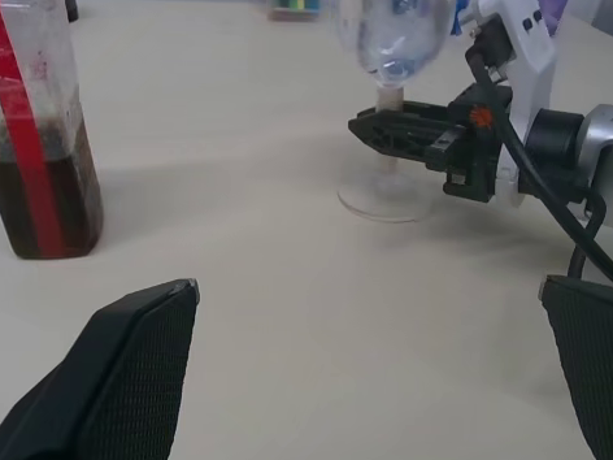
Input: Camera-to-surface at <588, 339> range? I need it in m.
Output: 0.08m.
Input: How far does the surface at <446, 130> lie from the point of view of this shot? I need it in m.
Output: 0.29m.
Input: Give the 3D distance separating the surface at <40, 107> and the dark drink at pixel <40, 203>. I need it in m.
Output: 0.05m.
